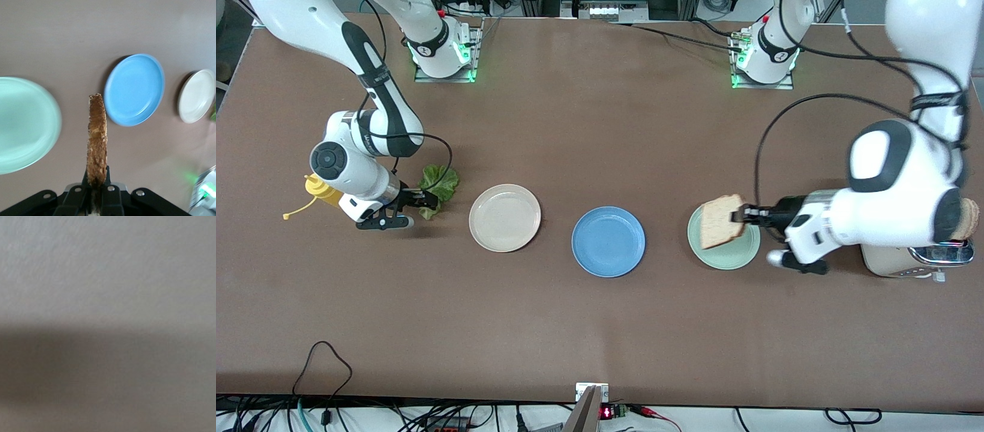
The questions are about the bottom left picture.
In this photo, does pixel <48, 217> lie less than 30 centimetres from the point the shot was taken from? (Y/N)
Y
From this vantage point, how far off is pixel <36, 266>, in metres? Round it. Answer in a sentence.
Relative to the camera, pixel <36, 266> sits at a depth of 0.17 metres.
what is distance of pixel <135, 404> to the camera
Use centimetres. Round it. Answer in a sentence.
In camera coordinates, pixel <135, 404> has a depth of 18 centimetres.
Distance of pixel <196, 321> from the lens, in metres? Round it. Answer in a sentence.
In camera coordinates, pixel <196, 321> has a depth of 0.18 metres.
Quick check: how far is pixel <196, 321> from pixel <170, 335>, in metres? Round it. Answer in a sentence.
The 3D distance between pixel <196, 321> and pixel <170, 335> comes to 0.01 metres.
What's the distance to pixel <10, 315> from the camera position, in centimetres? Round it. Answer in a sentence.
The depth of pixel <10, 315> is 17 centimetres.
